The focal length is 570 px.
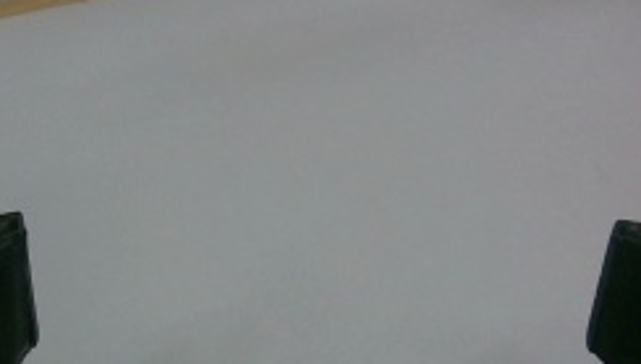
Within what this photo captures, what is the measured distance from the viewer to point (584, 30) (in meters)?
0.35

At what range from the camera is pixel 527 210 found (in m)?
0.22

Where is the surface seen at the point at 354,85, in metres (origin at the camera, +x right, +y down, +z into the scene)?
(0.016, -0.049, 0.295)

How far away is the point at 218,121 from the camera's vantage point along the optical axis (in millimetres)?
268

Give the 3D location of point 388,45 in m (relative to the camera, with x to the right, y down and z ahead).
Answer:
(0.037, -0.076, 0.330)

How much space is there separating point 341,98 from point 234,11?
0.408 feet

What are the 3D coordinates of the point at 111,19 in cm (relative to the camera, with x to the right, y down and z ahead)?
(-13.5, -10.5, 36.1)

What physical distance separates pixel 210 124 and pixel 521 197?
0.14 metres

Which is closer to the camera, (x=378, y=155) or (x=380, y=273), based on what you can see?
(x=380, y=273)

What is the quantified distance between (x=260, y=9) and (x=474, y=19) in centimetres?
13.2

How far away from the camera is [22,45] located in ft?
1.08

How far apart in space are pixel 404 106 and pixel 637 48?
0.472ft

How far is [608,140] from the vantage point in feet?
0.86

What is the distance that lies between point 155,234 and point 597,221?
164 mm

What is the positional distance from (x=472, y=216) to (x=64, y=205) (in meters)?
0.16

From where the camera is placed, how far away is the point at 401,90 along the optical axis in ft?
0.96

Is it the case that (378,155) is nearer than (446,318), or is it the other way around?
(446,318)

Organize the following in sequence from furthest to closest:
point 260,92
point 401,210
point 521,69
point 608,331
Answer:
point 521,69, point 260,92, point 401,210, point 608,331

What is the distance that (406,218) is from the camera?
0.22 m

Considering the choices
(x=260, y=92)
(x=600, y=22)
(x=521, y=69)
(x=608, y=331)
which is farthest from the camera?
(x=600, y=22)

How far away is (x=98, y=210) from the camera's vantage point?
0.22 m

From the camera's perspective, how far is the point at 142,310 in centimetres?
18.0
